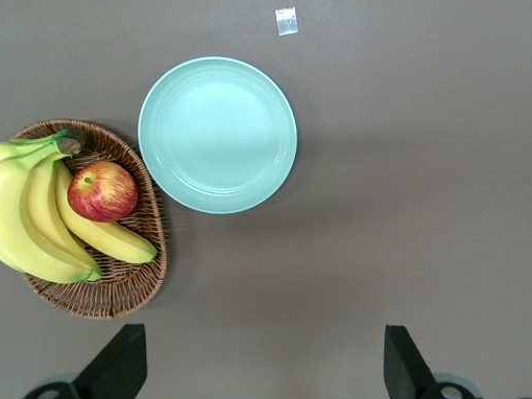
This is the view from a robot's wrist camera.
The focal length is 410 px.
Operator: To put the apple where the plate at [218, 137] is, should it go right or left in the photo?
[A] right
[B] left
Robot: A
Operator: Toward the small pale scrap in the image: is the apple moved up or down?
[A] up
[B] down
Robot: A
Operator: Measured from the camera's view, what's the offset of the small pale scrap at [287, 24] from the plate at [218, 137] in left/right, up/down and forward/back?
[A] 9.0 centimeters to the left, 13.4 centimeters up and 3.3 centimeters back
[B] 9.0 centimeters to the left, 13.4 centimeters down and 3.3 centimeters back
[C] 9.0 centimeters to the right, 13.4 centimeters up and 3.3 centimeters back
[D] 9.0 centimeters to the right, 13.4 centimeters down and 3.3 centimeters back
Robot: C
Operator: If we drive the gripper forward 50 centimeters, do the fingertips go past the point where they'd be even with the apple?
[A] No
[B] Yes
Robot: B
